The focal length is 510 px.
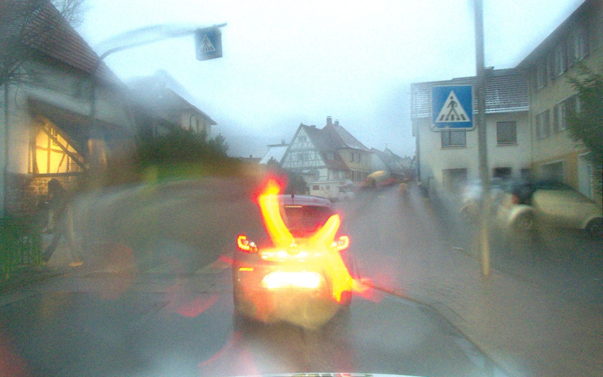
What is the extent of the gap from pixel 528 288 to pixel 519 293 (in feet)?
1.21

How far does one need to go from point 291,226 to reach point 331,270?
27.8 inches

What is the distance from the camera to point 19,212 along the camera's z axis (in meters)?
20.2

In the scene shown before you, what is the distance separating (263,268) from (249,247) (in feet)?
1.09

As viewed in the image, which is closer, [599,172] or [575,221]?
[599,172]

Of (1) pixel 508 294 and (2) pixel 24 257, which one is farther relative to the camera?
(2) pixel 24 257

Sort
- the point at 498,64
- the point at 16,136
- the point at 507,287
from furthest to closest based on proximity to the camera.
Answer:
1. the point at 16,136
2. the point at 498,64
3. the point at 507,287

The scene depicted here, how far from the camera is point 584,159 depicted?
1202 centimetres

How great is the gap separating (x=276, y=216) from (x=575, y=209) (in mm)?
10076

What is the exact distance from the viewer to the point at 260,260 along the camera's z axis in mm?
6211

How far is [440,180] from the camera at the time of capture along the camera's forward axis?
33606mm

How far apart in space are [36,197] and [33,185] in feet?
1.69

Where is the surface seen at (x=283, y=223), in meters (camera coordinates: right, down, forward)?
(-0.29, 0.45, 6.29)

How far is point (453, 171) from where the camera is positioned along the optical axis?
110ft

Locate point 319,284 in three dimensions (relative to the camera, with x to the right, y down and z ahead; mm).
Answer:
(160, 1141, 6135)

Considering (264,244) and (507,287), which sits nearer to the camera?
(264,244)

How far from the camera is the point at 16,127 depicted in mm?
20464

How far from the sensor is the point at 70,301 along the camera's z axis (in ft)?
33.6

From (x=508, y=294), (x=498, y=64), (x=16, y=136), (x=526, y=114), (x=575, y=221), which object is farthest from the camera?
(x=526, y=114)

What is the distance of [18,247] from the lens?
8761 mm

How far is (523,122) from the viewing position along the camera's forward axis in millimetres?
32162

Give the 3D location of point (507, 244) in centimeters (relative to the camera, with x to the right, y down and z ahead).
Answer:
(511, 144, 1290)

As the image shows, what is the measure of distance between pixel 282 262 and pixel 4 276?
5.44 m
